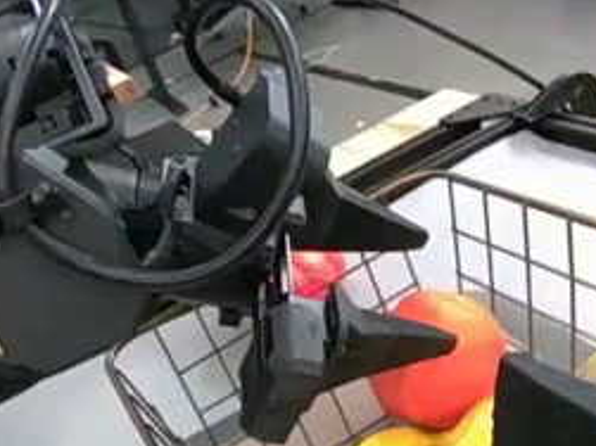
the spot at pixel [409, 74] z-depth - 3579 millimeters.
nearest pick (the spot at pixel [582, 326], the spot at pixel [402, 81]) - The spot at pixel [582, 326].
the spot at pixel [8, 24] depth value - 318 millimeters.
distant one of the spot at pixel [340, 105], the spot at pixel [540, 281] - The spot at pixel [340, 105].
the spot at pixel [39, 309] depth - 260 millimeters.
